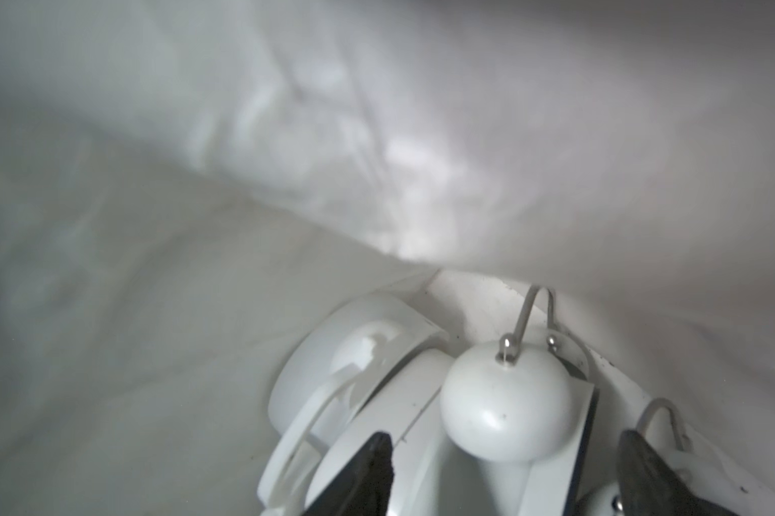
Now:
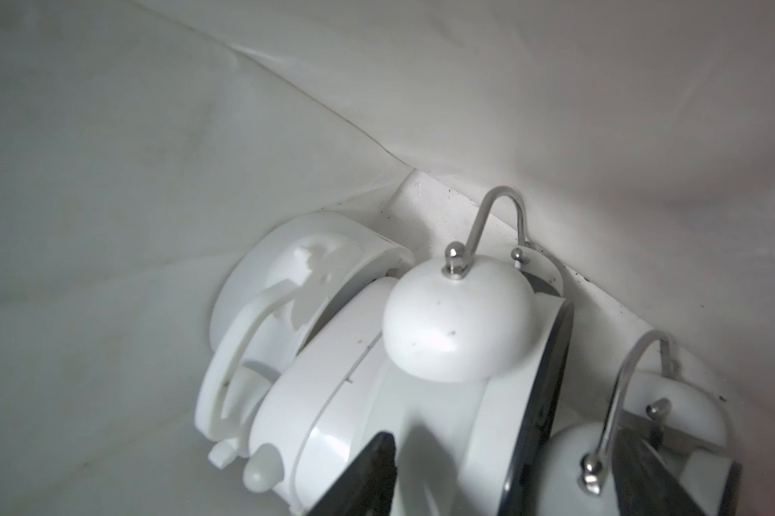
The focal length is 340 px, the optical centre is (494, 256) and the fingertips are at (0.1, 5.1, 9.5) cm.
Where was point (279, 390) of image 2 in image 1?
[329, 463]
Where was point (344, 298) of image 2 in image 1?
[391, 375]
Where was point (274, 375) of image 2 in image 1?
[324, 447]
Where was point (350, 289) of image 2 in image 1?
[397, 367]
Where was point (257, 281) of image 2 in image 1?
[321, 360]
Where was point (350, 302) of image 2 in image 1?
[395, 377]
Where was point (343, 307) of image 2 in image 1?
[388, 382]
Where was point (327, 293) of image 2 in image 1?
[380, 373]
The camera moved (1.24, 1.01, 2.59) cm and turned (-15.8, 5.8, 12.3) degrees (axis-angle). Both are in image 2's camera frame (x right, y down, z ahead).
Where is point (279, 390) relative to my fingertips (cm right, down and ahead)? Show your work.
Same point in image 1: (329, 463)
Lens distortion: small
Without the rotation = (329, 463) rotated by (15.8, -5.8, -12.3) degrees = (345, 387)
Disparity in x = 345 − 279 = 66 px
Pixels from centre = 345 − 494 = -149 px
Depth = (focal length × move right − pixels from centre × move ahead) ÷ disparity = (340 × 1.24 − (-149) × 2.59) ÷ 66 = (421.6 − (-385.91)) ÷ 66 = 807.51 ÷ 66 = 12.2 cm
Right of the camera ≈ -7.8 cm
Down from the camera ≈ 4.5 cm
Offset = (right, down, depth) − fingertips = (-7.8, 4.5, 12.2) − (0.1, 5.1, 9.5) = (-7.9, -0.6, 2.7) cm
Between the fingers? no
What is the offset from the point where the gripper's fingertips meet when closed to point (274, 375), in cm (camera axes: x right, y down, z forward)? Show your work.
Same point in image 1: (324, 447)
Lens distortion: small
Without the rotation = (324, 447) rotated by (15.8, -5.8, -12.3) degrees = (335, 376)
Disparity in x = 335 − 274 = 61 px
Pixels from centre = 335 − 494 = -159 px
Depth = (focal length × move right − pixels from centre × move ahead) ÷ disparity = (340 × 1.24 − (-159) × 2.59) ÷ 61 = (421.6 − (-411.81)) ÷ 61 = 833.41 ÷ 61 = 13.7 cm
Right of the camera ≈ -8.9 cm
Down from the camera ≈ 4.5 cm
Offset = (right, down, depth) − fingertips = (-8.9, 4.5, 13.7) − (0.1, 5.1, 9.5) = (-9.0, -0.6, 4.2) cm
Between the fingers? no
